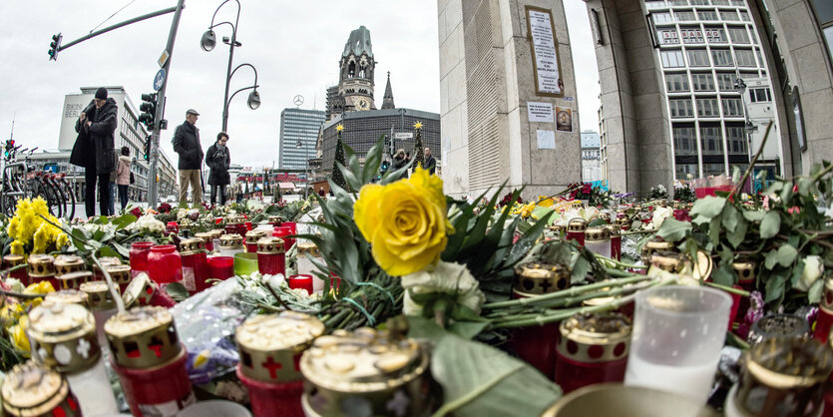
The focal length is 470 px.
The grave candle with lid near [593, 350] has a width of 68mm.
distance from the red candle in glass near [542, 334] to the grave candle with lid near [593, 350] is roughly 56mm
